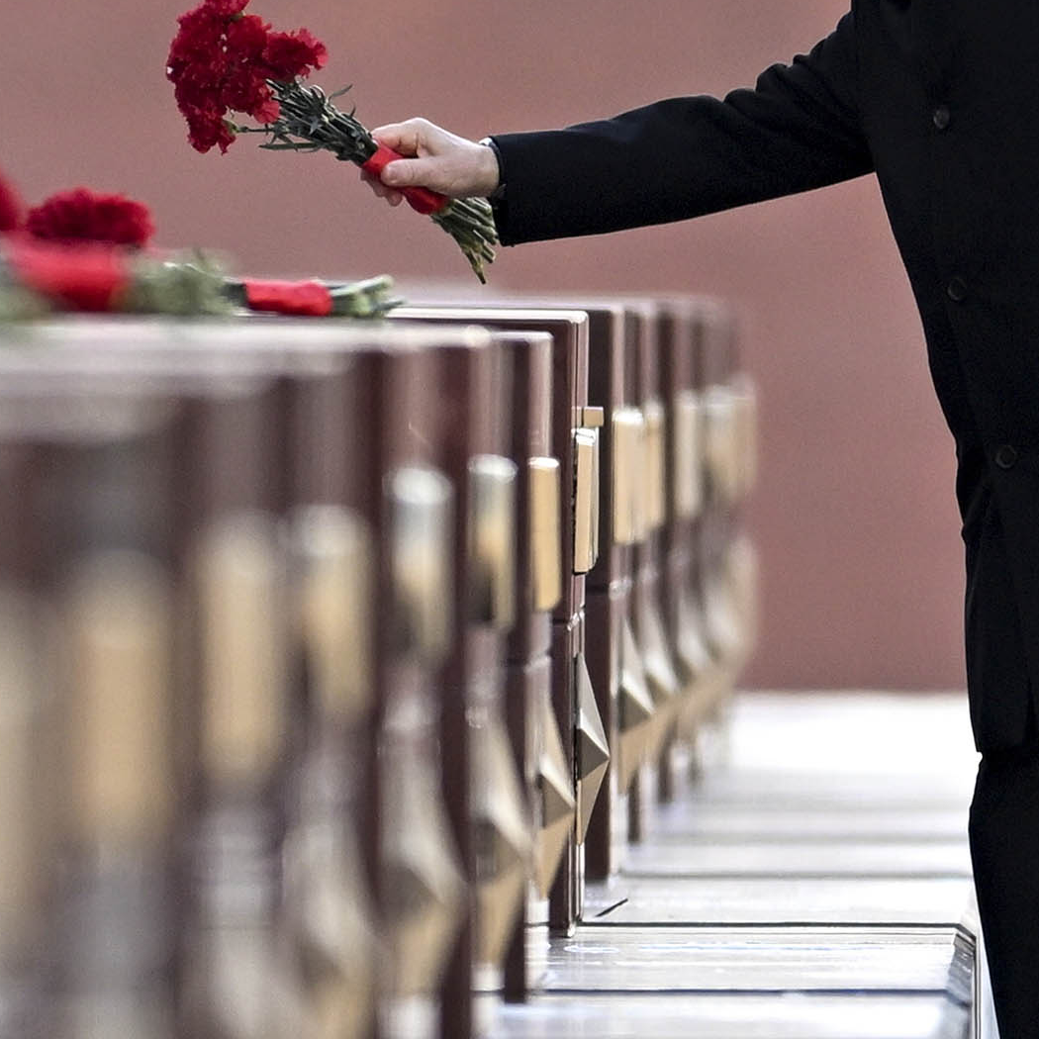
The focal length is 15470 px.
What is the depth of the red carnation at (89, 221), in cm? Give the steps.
Edge pixels: (26, 215), (154, 224)
True size ≈ 10.5 cm
Size in pixels = sqrt((154 - 26)^2 + (224 - 215)^2) = 128 px
Distance from the camera = focal length * true size / size in pixels = 15470 * 10.5 / 128 = 1269.0 cm
